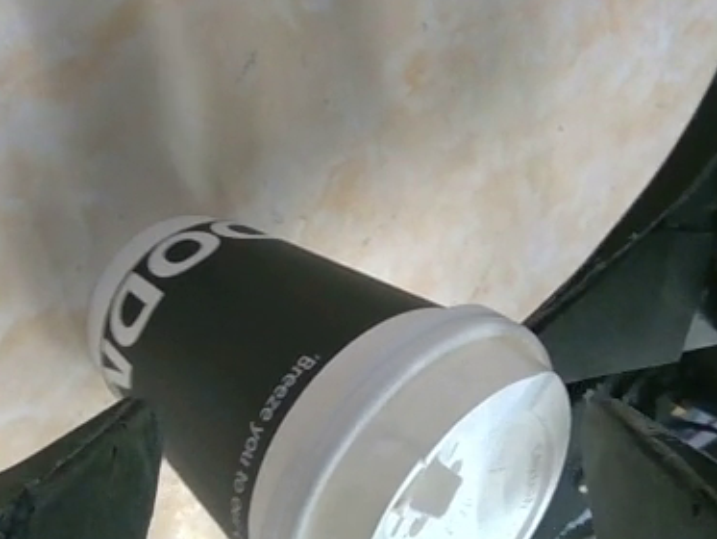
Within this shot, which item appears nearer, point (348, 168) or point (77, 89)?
point (77, 89)

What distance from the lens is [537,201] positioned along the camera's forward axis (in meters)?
0.38

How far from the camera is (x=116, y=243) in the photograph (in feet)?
0.78

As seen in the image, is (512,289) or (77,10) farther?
(512,289)

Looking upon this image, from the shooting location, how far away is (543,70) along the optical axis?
34.7 cm

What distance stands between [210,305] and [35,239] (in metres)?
0.05

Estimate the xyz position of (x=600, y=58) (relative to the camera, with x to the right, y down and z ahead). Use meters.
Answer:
(0.108, -0.093, 0.373)

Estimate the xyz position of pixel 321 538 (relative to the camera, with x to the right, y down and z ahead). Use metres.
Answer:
(-0.007, 0.052, 0.159)

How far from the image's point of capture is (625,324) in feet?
0.75

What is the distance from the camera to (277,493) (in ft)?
0.53

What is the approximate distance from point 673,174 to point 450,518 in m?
0.11

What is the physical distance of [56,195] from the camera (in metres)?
0.22

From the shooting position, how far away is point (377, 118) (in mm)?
290

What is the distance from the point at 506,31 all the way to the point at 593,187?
12.1cm

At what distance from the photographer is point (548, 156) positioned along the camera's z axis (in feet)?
1.23

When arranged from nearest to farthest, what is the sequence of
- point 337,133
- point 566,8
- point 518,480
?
point 518,480 < point 337,133 < point 566,8

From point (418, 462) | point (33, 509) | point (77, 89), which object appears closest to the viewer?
point (33, 509)

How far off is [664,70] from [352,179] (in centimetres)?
21.1

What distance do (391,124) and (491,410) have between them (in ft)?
0.50

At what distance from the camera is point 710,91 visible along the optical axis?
0.21 m

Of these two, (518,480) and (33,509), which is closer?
(33,509)

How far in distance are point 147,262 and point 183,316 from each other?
29 millimetres

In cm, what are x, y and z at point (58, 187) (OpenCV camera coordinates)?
(-7.8, -2.1, 21.8)
